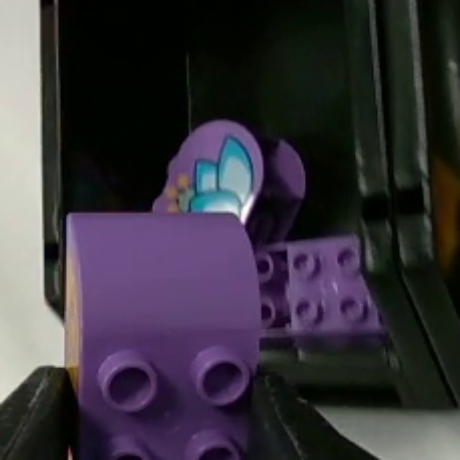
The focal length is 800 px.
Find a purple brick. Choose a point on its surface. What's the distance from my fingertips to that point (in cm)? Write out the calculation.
Where the fingertips would meet: pixel (158, 387), depth ≈ 14.9 cm
Purple brick: pixel (161, 288), depth ≈ 13.2 cm
Ahead = object depth - fingertip depth = 13.2 - 14.9 = -1.7 cm
Right of the fingertips ≈ 0.1 cm
Down from the fingertips ≈ -1.9 cm
Distance = √(ahead² + right² + down²) = √((-1.7)² + 0.1² + (-1.9)²) = 2.6 cm
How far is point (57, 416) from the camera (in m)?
0.129
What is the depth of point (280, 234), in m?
0.287
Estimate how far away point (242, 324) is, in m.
0.134
